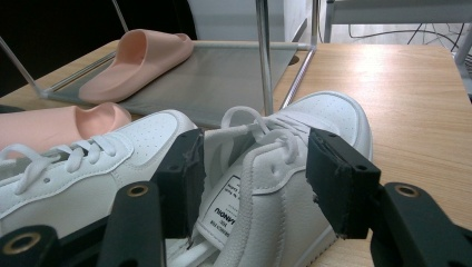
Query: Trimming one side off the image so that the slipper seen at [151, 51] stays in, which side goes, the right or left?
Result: right
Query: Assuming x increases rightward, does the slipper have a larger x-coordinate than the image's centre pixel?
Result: no
